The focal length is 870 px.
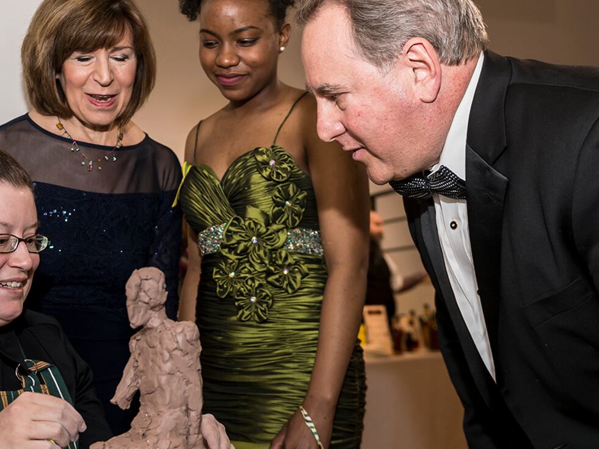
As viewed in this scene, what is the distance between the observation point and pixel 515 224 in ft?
4.79

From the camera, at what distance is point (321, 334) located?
2261 mm

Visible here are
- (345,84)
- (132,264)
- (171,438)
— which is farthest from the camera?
(132,264)

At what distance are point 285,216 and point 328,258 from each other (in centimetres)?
16

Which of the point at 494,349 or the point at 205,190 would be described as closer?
the point at 494,349

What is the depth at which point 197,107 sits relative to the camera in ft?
22.2

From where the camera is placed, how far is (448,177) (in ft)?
5.26

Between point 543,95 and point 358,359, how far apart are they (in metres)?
1.16

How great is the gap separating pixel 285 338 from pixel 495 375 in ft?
2.54

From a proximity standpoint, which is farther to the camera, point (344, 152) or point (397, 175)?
point (344, 152)

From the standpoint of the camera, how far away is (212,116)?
8.77ft

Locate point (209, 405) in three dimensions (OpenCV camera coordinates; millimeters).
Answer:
(-250, 507, 2392)

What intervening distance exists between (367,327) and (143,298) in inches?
166

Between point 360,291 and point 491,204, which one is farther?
point 360,291

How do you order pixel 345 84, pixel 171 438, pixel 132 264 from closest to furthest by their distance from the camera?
pixel 171 438 → pixel 345 84 → pixel 132 264

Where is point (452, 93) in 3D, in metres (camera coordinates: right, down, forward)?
(0.27, -0.23, 1.57)

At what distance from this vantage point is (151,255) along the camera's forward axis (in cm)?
225

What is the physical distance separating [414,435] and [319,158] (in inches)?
131

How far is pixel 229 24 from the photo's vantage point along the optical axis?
2.42m

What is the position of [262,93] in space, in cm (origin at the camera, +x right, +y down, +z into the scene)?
(-11, -37, 247)

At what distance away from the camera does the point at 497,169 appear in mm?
1487

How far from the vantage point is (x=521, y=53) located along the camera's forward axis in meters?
8.80

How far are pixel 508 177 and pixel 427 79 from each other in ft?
0.73
